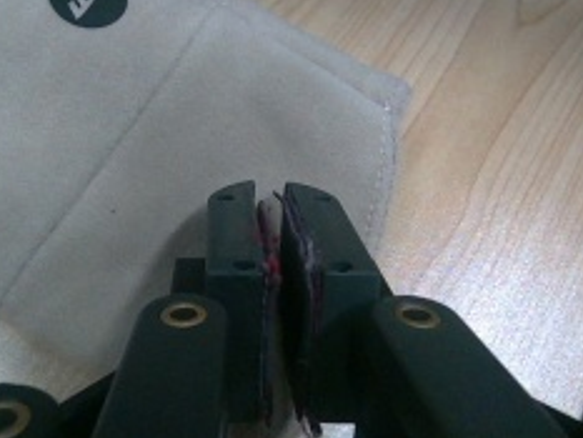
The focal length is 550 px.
For the spot at pixel (454, 274) versus the spot at pixel (13, 188), closer to the camera is the spot at pixel (13, 188).
From the spot at pixel (436, 221) to the spot at pixel (13, 188) it is 9.3 centimetres.
Between the spot at pixel (223, 201) and the spot at pixel (436, 221), the lens is nearest to the spot at pixel (223, 201).
